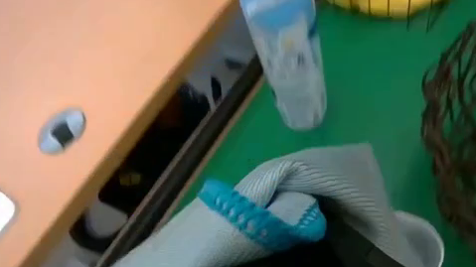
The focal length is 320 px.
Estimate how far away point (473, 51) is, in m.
0.257
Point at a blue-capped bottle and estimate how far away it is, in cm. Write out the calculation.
Location: (284, 53)
Opposite edges: (259, 59), (320, 51)
Apparent size = sqrt((320 - 259)**2 + (59 - 51)**2) = 62 px
Physical size ~ 5.6 cm
Depth = focal length * physical size / apparent size = 320 * 5.6 / 62 = 28.9 cm
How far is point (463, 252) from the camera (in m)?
0.281
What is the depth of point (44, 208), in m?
0.385
